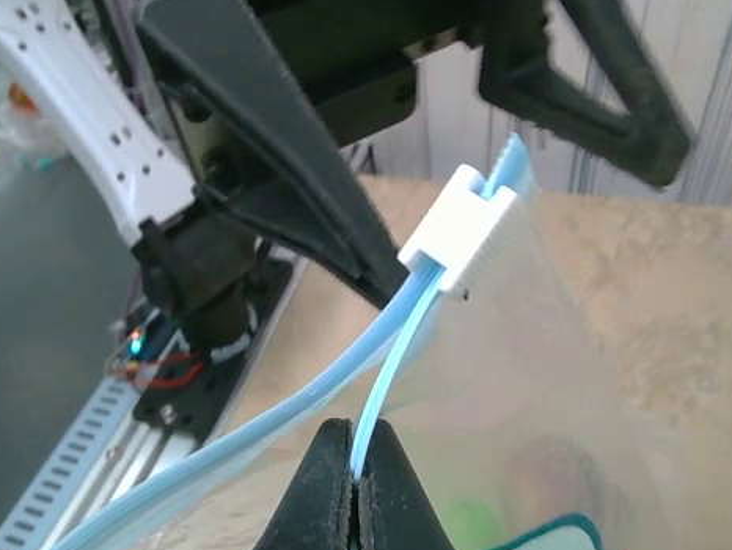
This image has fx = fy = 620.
Tell me how far into the scene the spot at column 374, row 74 sits, measured from the camera. Roughly is fine. Answer: 17 cm
Depth of the spot at column 456, row 22 from the viewer? Roughly is fine. Answer: 18 cm
What's the range from the camera to the spot at column 376, row 115? Roughly is fine. Answer: 18 cm
